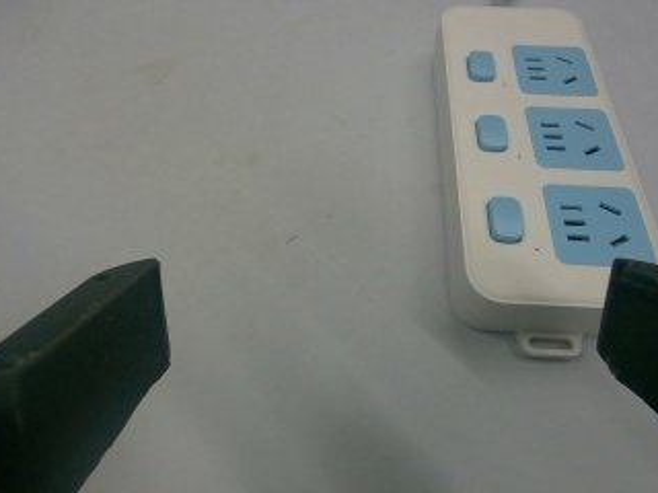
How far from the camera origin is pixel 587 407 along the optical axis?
6.00 inches

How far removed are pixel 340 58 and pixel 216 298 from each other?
6.08 inches

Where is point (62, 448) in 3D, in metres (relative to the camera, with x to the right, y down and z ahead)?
(-0.037, 0.028, 0.063)

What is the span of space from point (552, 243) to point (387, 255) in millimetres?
63

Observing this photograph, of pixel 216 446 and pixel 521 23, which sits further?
pixel 521 23

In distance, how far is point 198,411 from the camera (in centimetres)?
15.6

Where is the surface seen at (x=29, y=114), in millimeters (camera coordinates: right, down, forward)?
(-154, -69, 234)

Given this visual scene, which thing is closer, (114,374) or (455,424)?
(114,374)

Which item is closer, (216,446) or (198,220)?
(216,446)

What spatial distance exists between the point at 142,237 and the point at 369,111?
124mm

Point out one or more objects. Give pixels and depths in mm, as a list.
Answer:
- power strip (543,167): 170 mm

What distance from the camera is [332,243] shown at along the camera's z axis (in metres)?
0.19

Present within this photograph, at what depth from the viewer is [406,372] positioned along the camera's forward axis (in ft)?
0.53

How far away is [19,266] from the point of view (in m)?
0.19

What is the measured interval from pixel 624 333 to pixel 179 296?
15.0 cm

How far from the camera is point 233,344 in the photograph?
16.8cm

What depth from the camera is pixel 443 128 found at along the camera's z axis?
20.1 centimetres

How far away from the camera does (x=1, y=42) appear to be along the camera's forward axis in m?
0.26
